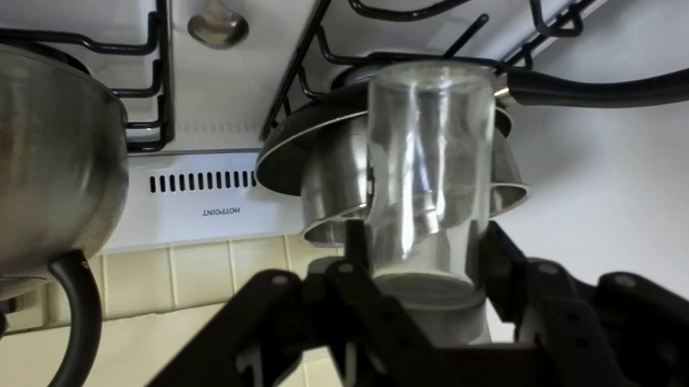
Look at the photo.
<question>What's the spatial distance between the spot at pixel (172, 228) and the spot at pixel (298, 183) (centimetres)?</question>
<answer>roughly 17.2 cm</answer>
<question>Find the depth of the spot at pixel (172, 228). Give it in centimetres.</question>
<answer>Approximately 52.5 cm.</answer>
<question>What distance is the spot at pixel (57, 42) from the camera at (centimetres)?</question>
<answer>About 27.8 cm from the camera.</answer>
